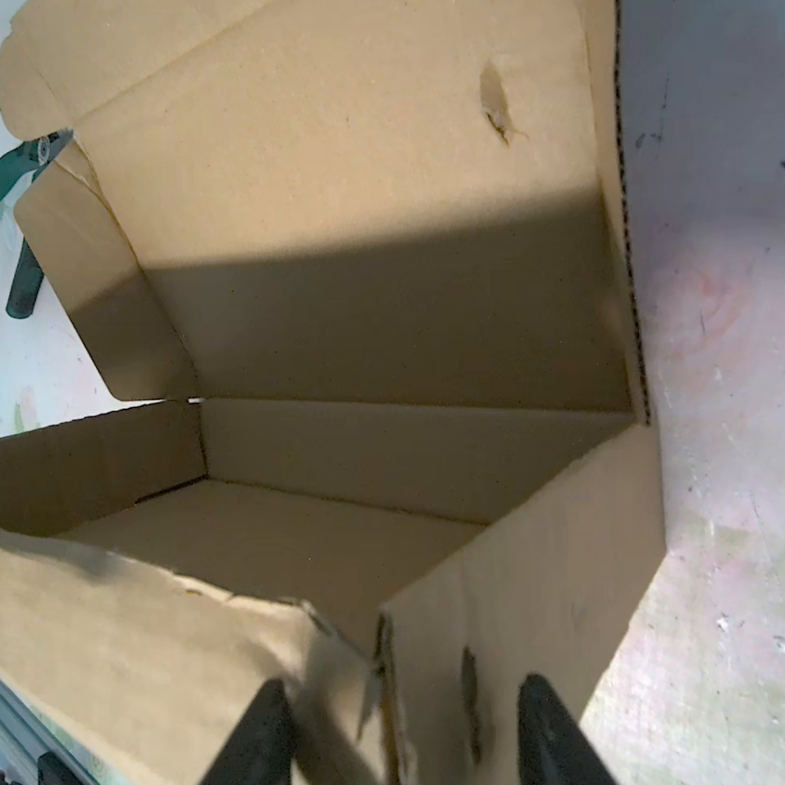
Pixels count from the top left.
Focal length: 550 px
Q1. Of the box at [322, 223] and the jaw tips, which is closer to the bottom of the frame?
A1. The jaw tips

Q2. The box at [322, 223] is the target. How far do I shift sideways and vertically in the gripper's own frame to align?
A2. Left: 3.0 cm and up: 4.3 cm

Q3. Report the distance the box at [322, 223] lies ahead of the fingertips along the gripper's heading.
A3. About 16.2 cm

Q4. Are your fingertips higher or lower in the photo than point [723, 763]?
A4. Higher

